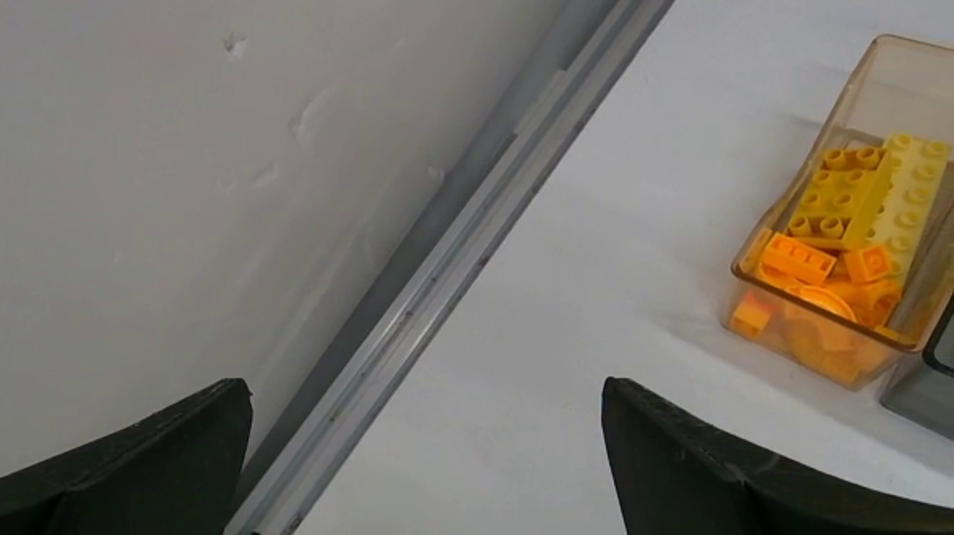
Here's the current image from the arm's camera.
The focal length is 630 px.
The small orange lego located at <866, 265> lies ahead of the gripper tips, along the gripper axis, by 13.7 cm.
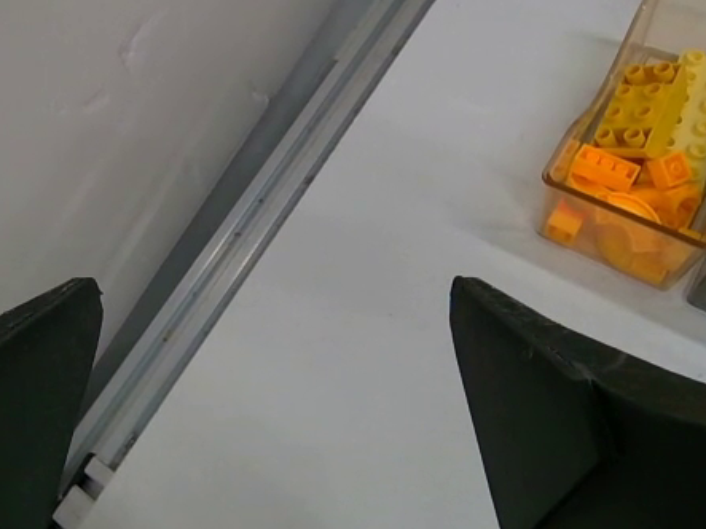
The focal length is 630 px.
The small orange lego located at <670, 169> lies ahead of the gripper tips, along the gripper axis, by 14.7 cm.
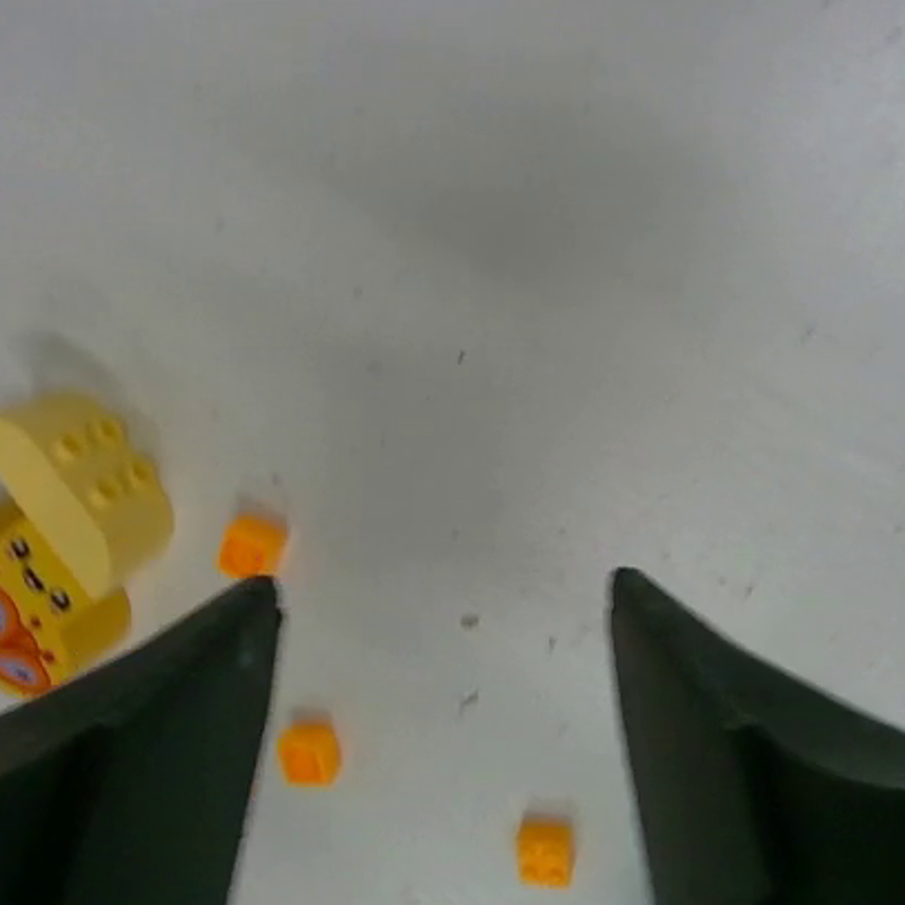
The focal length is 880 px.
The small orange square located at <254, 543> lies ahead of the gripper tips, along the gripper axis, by 7.0 cm.
